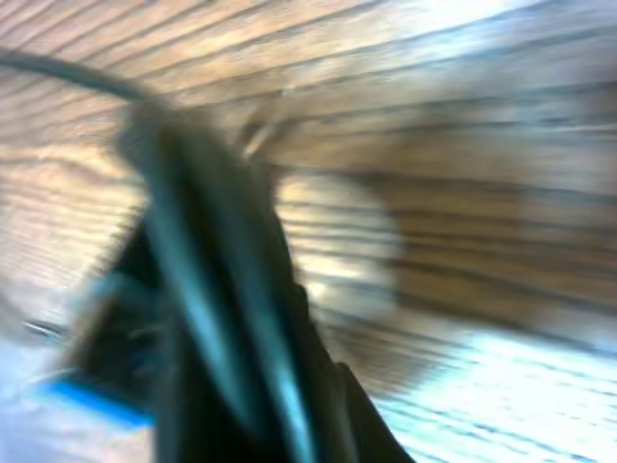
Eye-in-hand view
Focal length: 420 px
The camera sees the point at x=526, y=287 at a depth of 0.092 m.
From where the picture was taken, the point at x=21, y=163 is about 0.196 m away.
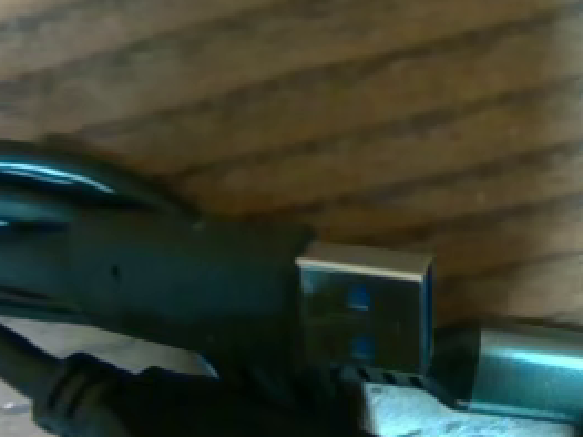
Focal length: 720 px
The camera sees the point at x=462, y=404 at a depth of 0.088 m.
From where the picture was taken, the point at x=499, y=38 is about 0.077 m away.
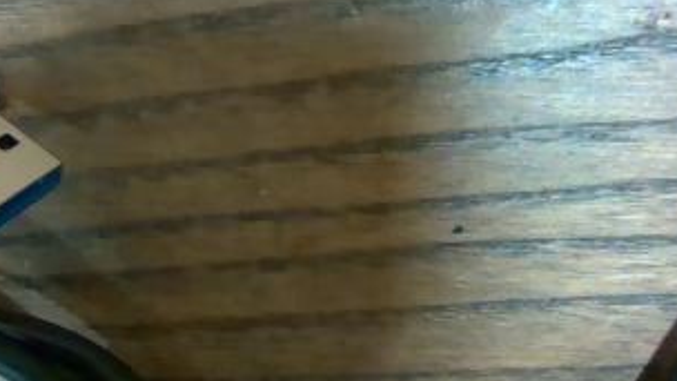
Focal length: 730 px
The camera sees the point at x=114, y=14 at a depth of 0.087 m.
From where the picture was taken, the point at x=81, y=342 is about 0.093 m away.
